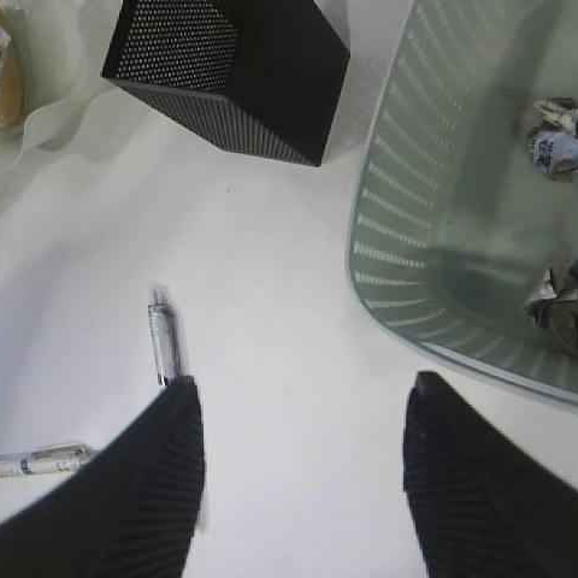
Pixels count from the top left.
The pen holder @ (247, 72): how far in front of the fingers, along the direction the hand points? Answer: 0.170 m.
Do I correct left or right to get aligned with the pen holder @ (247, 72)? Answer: Left.
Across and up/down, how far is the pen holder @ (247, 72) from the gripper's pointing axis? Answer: Left 0.019 m, up 0.043 m.
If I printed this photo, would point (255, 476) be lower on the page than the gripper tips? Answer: Yes.
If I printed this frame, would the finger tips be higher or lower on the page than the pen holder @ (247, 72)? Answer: Lower.
